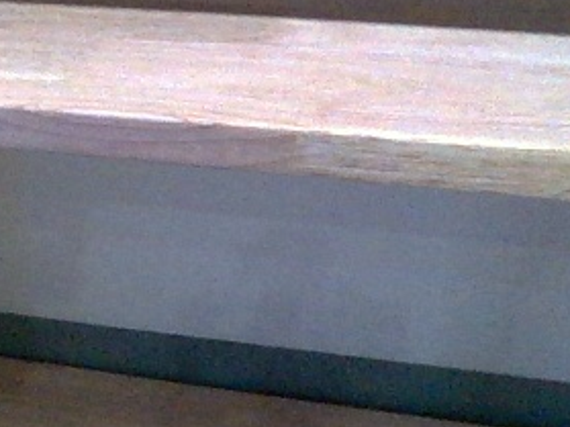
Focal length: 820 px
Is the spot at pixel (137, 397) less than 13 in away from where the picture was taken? nope
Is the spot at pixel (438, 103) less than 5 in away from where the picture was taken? nope
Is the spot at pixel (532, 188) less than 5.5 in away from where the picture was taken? nope
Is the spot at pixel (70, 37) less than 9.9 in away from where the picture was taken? nope
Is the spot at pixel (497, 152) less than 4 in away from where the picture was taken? nope
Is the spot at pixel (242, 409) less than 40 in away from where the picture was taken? yep
